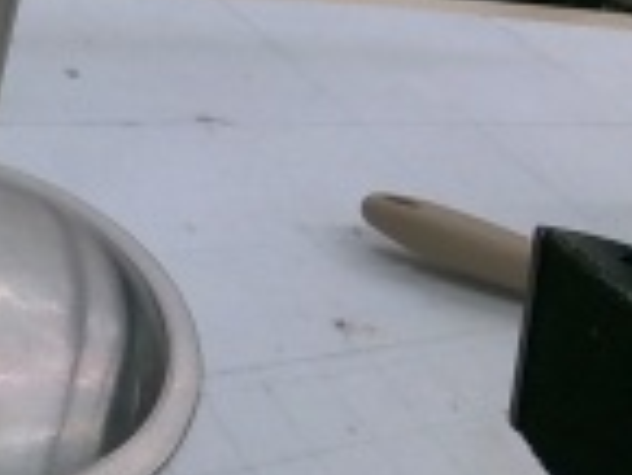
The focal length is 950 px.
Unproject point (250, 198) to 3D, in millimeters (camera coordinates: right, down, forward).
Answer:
(-24, -14, 330)

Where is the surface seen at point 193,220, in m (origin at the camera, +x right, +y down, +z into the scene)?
(-0.040, -0.006, 0.307)

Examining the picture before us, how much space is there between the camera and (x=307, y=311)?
0.943 feet

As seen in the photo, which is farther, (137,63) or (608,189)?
(608,189)

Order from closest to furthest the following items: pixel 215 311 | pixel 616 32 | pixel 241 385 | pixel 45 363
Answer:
1. pixel 45 363
2. pixel 241 385
3. pixel 215 311
4. pixel 616 32

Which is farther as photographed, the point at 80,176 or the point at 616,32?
the point at 616,32

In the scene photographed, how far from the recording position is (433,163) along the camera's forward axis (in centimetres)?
40.8

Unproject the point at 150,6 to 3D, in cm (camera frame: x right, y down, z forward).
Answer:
(-7.9, -10.9, 44.3)

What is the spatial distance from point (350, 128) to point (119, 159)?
0.12m

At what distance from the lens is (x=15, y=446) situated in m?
0.20

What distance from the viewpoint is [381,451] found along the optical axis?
0.818 feet

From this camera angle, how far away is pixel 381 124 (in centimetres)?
42.4

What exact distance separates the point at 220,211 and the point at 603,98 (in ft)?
1.03

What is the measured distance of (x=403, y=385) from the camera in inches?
10.85

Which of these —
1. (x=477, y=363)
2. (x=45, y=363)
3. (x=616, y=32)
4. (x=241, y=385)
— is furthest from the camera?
(x=616, y=32)

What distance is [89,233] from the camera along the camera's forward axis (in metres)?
0.27

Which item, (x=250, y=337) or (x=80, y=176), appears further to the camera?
(x=80, y=176)

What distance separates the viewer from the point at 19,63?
1.158 feet

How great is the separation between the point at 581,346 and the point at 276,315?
0.622 ft

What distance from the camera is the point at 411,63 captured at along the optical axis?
499 millimetres

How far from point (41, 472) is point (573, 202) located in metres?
0.29

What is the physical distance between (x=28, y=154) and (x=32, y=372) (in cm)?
10.4

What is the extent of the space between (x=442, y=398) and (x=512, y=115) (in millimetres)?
240
